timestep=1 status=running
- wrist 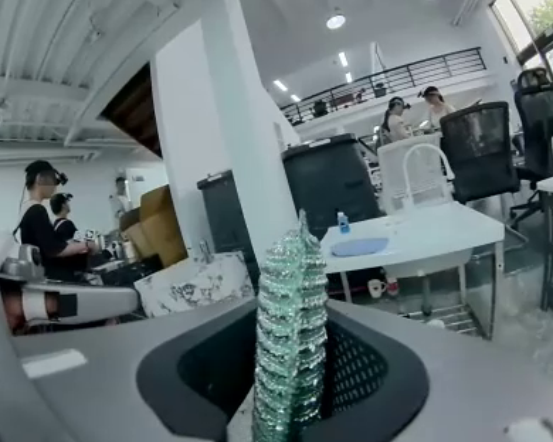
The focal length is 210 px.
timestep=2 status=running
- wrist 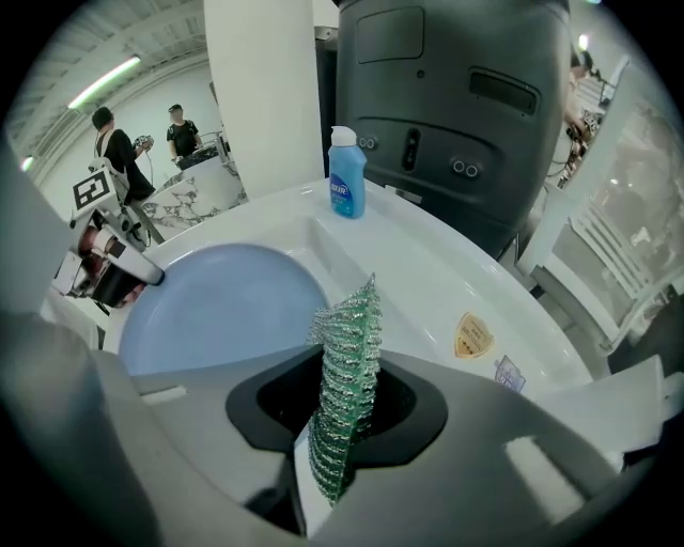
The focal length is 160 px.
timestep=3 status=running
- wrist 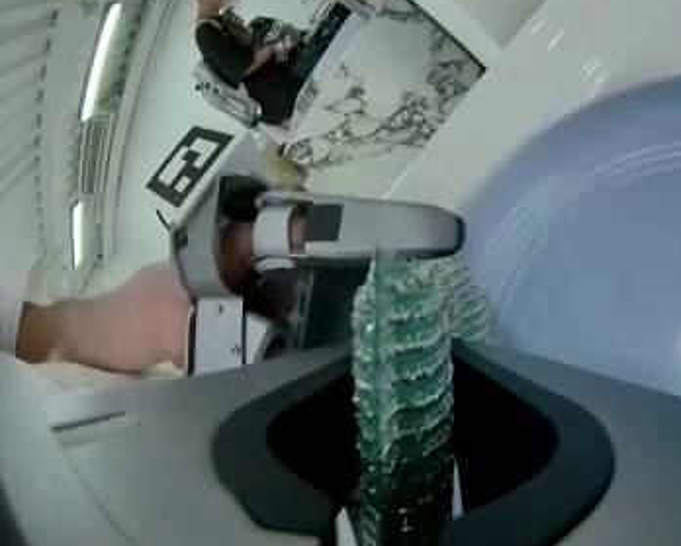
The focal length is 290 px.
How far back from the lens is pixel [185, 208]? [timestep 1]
1.72 m, roughly.
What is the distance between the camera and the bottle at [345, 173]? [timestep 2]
0.18 m.
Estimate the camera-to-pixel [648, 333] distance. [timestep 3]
Somewhere near 0.07 m.
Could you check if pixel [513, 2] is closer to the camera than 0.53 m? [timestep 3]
yes
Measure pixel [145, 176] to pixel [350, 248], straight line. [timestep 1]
About 4.52 m.
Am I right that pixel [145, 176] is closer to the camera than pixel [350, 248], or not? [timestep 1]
no
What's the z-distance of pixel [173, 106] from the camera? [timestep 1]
1.69 m from the camera.
